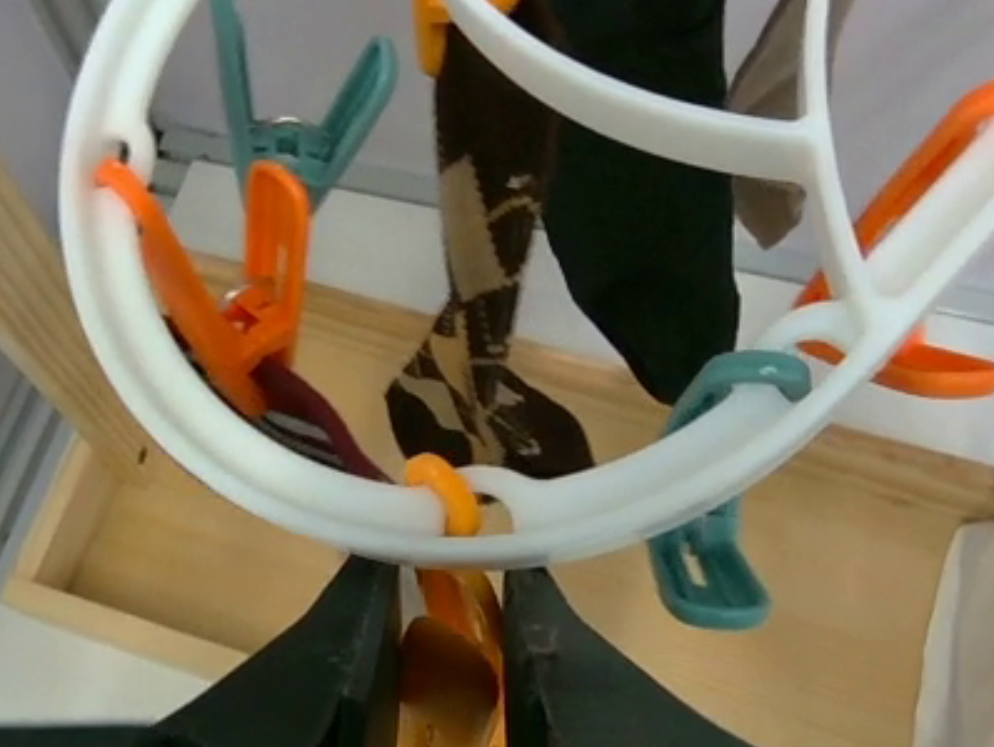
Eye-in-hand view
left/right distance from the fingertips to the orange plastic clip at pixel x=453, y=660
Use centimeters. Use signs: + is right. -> 0.1
